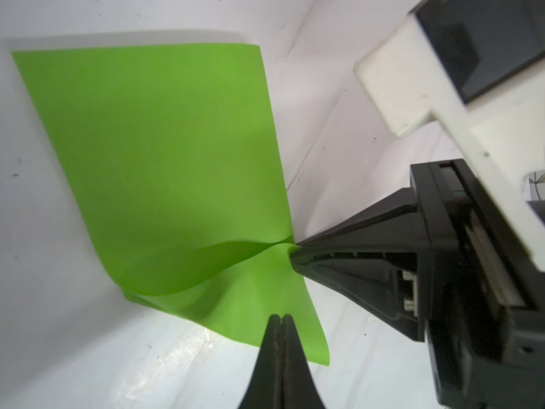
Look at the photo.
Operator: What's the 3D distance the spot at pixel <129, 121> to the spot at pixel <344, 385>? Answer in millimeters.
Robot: Approximately 228 mm.
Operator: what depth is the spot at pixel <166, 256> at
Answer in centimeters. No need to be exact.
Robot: Approximately 12 cm.
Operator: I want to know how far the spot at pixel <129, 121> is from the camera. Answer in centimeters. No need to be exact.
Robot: Approximately 11 cm.
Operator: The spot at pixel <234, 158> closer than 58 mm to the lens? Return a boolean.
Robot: False
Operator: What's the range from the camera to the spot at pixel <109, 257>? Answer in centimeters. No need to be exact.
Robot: Approximately 11 cm.
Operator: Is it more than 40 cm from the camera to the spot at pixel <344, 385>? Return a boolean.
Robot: False
